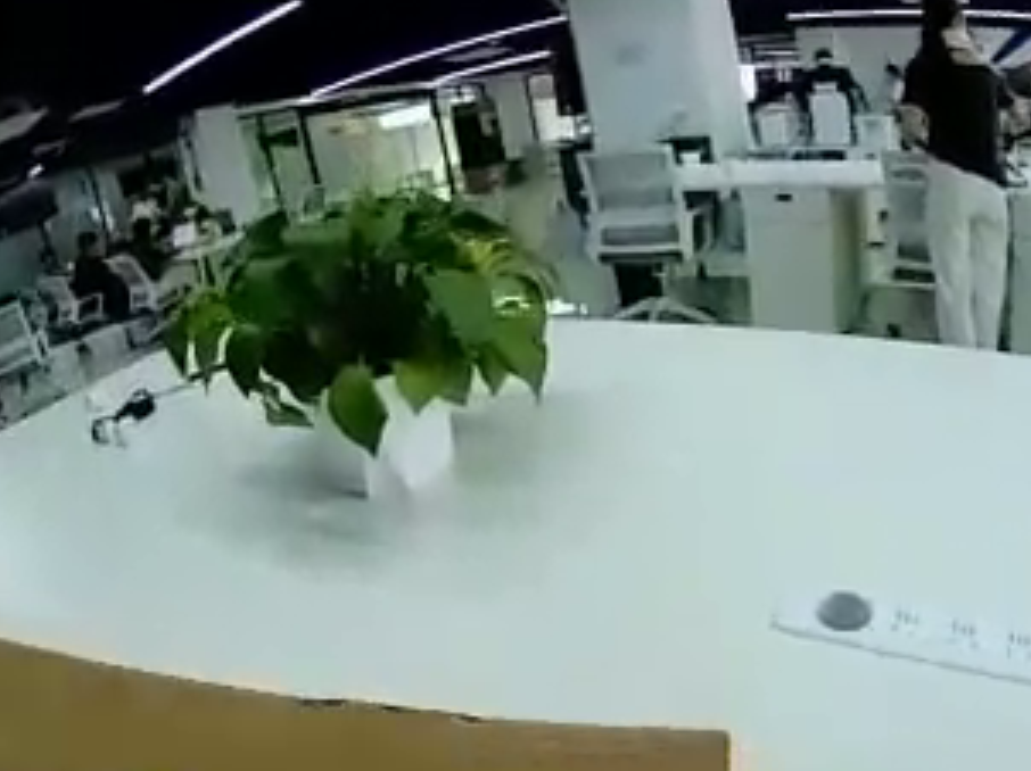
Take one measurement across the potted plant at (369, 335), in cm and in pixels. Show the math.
Real size ≈ 25.4 cm
Edge pixels: (306, 425), (462, 204)
Size in the image = √((462 − 306)² + (425 − 204)²) = 271 px
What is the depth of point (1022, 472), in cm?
50.2
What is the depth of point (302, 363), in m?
0.62
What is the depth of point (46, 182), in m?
5.35
